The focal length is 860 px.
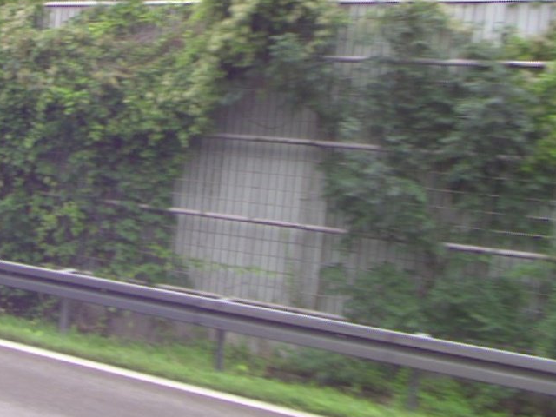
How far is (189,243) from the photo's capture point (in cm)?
1176

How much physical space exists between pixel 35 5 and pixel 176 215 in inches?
149

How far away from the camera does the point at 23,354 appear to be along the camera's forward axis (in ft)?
27.5

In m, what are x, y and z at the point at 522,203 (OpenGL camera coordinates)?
(2.60, 0.05, -10.46)

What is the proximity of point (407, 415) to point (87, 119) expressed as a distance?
5736 millimetres

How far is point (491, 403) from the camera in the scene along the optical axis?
1005 cm

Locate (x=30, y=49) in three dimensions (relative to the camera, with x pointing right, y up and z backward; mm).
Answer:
(-3449, 2172, -11689)

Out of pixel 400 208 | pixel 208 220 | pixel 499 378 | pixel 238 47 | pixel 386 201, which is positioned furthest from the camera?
pixel 208 220

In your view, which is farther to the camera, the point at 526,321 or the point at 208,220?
the point at 208,220

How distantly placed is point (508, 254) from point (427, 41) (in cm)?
253

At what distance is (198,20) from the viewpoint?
10373mm

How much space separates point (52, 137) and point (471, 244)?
5.46 metres

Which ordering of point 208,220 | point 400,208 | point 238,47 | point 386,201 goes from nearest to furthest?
point 386,201 → point 238,47 → point 400,208 → point 208,220

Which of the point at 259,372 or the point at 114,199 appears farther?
the point at 114,199

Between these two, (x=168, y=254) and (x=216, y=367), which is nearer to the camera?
(x=216, y=367)

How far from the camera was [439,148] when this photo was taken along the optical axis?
10536mm

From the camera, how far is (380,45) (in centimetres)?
1024

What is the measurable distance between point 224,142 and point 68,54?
243cm

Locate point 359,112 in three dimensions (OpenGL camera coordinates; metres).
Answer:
(0.91, 1.11, -10.78)

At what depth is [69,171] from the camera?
38.8 feet

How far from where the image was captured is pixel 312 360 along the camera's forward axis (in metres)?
10.2

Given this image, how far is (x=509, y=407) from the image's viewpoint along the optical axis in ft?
34.0

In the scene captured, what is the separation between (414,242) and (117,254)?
4.07 metres
